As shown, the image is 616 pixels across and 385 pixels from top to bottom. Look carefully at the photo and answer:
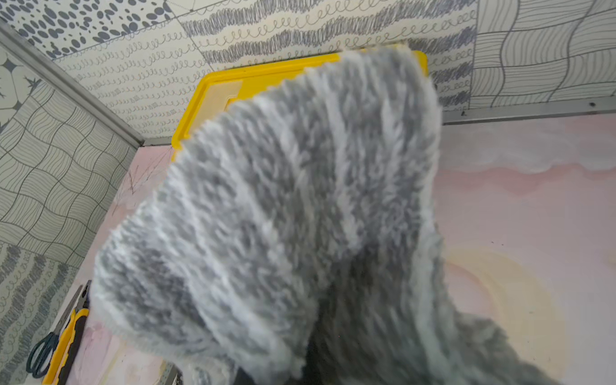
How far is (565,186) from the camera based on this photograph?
1.360 ft

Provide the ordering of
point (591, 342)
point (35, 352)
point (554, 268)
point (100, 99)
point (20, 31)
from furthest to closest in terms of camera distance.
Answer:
point (100, 99), point (35, 352), point (20, 31), point (554, 268), point (591, 342)

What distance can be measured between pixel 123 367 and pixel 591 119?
0.78m

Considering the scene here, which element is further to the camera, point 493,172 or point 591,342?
point 493,172

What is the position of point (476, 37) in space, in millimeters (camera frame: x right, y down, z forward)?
(216, -189, 405)

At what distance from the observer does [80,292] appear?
60.6 centimetres

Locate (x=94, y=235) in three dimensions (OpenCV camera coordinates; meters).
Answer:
(-0.549, 0.103, 0.726)

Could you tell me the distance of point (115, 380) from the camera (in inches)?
19.45

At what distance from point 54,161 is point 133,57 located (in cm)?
31.4

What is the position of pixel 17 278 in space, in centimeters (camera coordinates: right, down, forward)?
(-60.5, 16.8, 57.5)

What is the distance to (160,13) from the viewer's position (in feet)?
1.45

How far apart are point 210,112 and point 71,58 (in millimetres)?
410

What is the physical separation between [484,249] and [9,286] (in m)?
0.85

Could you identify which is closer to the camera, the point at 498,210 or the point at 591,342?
the point at 591,342

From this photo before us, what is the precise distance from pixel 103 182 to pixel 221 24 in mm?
550

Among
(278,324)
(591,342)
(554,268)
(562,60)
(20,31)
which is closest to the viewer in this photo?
(278,324)

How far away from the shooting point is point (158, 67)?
21.58 inches

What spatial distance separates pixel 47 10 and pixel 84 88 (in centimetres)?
20.8

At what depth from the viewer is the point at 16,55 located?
0.54 metres

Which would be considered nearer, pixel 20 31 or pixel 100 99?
pixel 20 31

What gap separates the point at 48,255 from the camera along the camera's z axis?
62.8 centimetres

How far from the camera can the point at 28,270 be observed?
0.59 meters

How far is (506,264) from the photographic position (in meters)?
0.40
